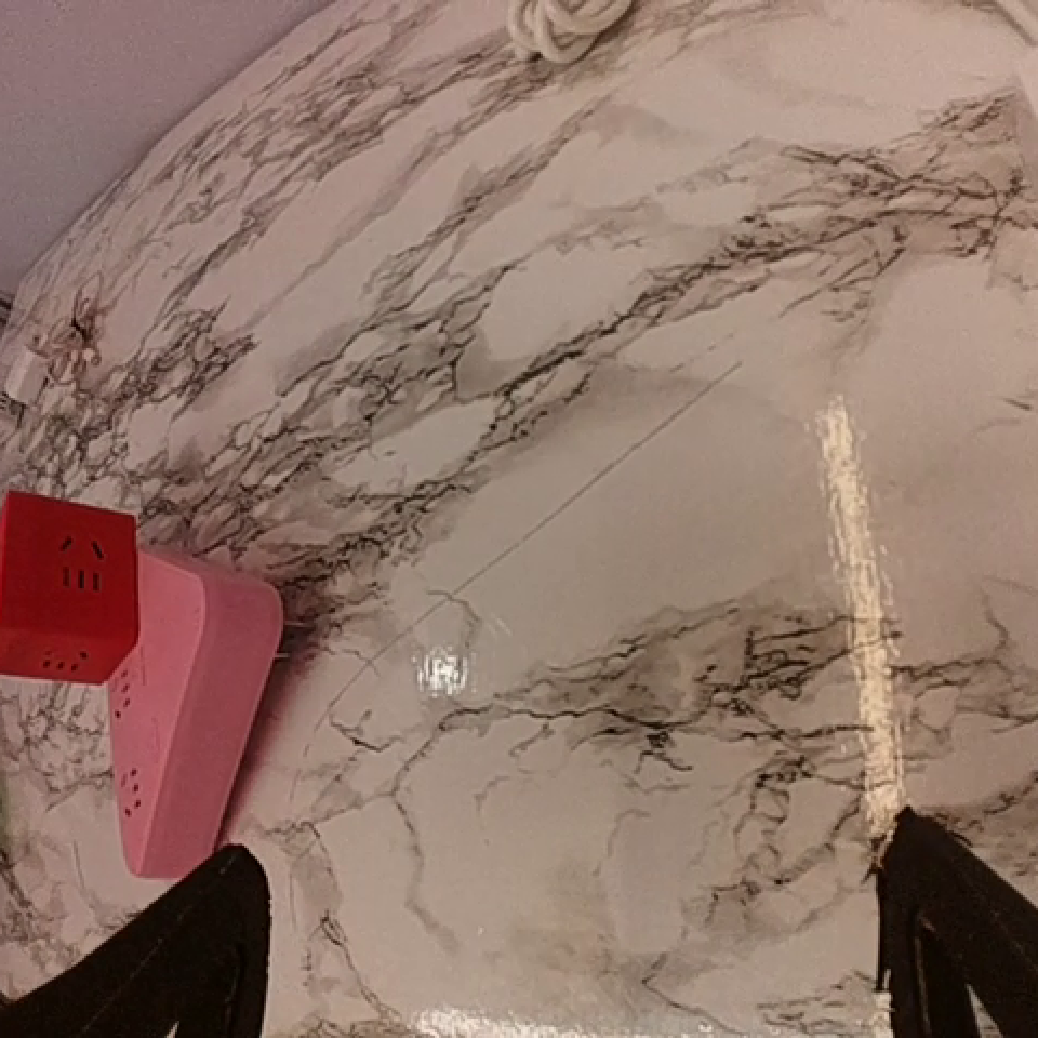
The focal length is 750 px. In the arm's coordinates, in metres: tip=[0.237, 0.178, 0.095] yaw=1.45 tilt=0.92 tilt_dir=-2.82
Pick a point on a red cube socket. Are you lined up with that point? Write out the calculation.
Red cube socket: at (61, 610)
Where the gripper would land if it went straight down: (745, 833)
Offset right in the image: about -0.227 m
Offset up in the image: about 0.065 m
Image right, in the arm's axes = (cos(yaw), sin(yaw)) = (cos(1.45), sin(1.45)) = (0.121, 0.993)
Image up, in the arm's axes = (-sin(yaw), cos(yaw)) = (-0.993, 0.121)
Move = offset right * image right + offset up * image up = -0.227 * (0.121, 0.993) + 0.065 * (-0.993, 0.121) = (-0.092, -0.218) m
Goal = tip + move = (0.237, 0.178) + (-0.092, -0.218) = (0.145, -0.040) m
Length of the move = sqrt((-0.092)^2 + (-0.218)^2) = 0.237 m
Lined up (within 0.02 m)? 0.237 >= 0.02, so no
